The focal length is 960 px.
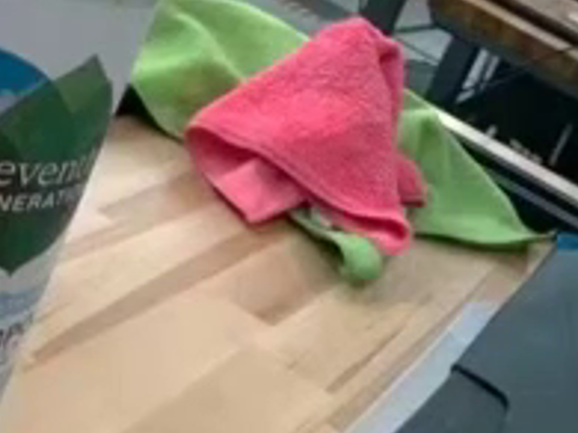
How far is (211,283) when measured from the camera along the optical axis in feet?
1.690

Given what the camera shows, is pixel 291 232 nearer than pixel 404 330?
No

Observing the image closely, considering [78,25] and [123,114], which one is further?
[123,114]

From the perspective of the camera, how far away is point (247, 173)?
0.612 meters

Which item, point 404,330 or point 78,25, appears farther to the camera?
point 404,330

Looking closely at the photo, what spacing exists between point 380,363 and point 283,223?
5.23 inches

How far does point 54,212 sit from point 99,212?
10.12 inches

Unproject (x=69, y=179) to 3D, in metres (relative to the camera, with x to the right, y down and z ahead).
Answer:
(-0.057, -0.011, 0.281)

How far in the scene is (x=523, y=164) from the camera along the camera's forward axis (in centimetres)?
86.4

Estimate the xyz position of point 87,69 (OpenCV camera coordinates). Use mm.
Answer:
(-50, -38, 262)

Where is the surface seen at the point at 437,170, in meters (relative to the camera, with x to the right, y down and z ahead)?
(0.111, -0.034, 0.716)

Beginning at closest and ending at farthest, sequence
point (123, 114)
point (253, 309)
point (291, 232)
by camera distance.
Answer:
point (253, 309)
point (291, 232)
point (123, 114)

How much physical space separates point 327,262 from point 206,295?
0.102m

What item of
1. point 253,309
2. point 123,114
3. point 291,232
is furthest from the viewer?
point 123,114

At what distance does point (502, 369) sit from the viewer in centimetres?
7.4

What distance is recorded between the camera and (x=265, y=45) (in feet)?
2.343

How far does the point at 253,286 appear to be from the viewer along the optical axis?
0.526 metres

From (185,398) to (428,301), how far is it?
20.3 centimetres

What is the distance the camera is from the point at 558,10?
2.109 metres

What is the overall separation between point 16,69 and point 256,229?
0.337 metres

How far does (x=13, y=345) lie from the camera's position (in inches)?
12.31

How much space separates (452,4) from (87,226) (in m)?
1.491

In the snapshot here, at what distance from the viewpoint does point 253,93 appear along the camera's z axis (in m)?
0.641
